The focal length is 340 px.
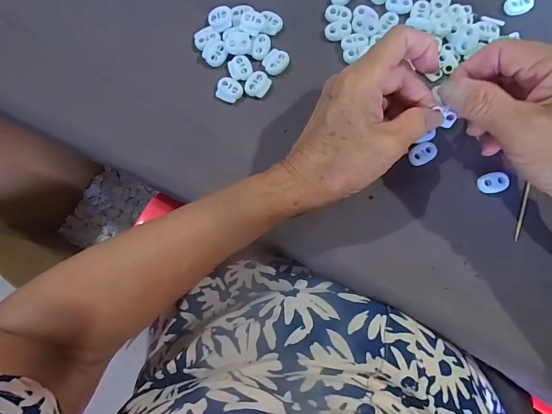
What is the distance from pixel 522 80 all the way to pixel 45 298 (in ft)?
1.093

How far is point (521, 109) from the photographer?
197 mm

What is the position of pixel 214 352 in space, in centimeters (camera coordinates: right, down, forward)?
(-4.5, 10.6, 24.7)

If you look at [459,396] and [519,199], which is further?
[519,199]

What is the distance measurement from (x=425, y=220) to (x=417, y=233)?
12mm

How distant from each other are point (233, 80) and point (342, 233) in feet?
0.513

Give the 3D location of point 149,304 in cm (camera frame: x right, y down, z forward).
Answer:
(-9.0, 7.0, 24.2)

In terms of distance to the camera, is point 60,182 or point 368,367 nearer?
point 368,367

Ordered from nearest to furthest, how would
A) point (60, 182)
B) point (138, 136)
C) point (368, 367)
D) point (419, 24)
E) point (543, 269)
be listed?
point (368, 367)
point (543, 269)
point (419, 24)
point (138, 136)
point (60, 182)

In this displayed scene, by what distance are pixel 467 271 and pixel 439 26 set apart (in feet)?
0.652

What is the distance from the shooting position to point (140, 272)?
0.744ft

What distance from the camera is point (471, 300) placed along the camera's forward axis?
0.252 metres

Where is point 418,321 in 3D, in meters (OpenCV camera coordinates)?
(0.108, 0.087, 0.257)

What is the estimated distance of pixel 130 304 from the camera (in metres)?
0.234

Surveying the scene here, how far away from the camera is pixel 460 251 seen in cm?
25.7

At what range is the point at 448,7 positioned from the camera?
284 millimetres

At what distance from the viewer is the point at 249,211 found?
222 mm

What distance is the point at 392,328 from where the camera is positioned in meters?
0.244

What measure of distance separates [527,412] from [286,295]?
0.797 feet

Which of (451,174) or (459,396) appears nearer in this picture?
(459,396)

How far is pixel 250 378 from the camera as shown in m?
0.215

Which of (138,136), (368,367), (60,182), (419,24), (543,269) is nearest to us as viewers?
(368,367)

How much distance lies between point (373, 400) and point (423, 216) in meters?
0.136
